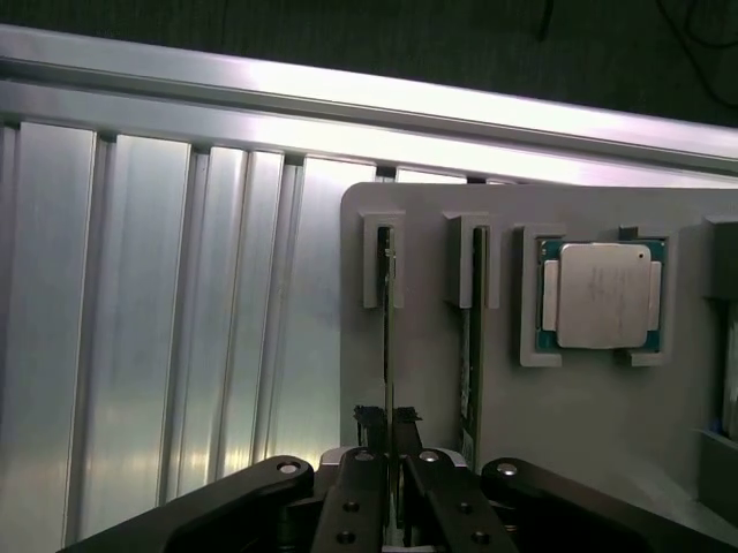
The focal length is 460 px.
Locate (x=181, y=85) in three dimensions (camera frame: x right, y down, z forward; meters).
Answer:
(-0.079, -0.083, 0.190)

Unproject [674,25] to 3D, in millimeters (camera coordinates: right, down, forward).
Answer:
(710, -595, 1042)

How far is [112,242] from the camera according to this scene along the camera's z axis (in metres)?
0.19

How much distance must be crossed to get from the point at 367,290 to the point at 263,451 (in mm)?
89

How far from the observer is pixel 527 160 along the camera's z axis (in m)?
0.20

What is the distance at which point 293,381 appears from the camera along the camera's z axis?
0.654 ft

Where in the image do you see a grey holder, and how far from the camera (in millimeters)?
(577, 438), 198 millimeters

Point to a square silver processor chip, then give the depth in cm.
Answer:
[602, 295], 18.0 cm

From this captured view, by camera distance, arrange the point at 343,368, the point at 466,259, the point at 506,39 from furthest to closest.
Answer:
the point at 506,39, the point at 343,368, the point at 466,259

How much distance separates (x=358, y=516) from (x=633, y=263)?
154 mm

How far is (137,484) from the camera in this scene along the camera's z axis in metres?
0.20

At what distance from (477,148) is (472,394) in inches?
4.13

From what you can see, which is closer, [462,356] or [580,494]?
[580,494]

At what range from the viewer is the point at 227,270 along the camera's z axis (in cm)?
19.7

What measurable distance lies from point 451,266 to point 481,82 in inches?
38.51

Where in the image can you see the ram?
[389,334]

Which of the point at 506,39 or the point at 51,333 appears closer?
the point at 51,333

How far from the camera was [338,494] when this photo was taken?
3.51 inches

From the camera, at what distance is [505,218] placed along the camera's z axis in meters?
0.19

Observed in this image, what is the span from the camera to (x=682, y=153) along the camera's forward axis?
0.20 m
